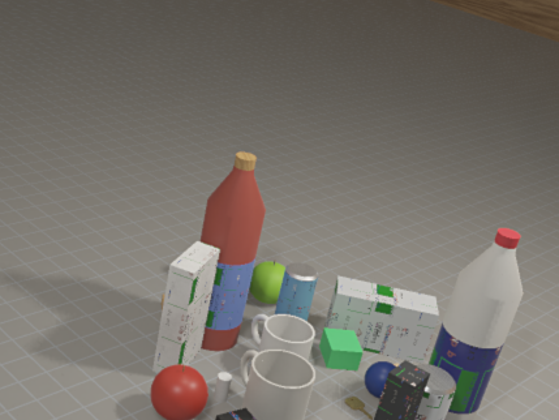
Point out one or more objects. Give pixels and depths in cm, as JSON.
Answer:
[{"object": "bottle", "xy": [236, 248], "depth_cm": 125.1}]

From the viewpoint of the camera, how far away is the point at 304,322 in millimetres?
1309

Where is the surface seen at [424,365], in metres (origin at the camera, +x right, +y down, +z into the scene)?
(0.198, 0.213, 1.183)

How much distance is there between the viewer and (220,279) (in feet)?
4.169

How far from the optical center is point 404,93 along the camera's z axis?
2.921 metres

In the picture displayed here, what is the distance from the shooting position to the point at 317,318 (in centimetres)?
147.8

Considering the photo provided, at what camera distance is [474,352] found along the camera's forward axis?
119.7cm

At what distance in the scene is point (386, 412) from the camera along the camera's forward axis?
3.495 feet

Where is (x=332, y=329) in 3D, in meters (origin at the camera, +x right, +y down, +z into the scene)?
(0.086, 0.193, 1.386)

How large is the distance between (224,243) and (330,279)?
0.418 metres

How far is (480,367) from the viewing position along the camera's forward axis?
1.208 metres

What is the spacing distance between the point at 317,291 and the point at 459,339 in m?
0.408

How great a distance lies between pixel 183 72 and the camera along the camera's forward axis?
2.650 meters
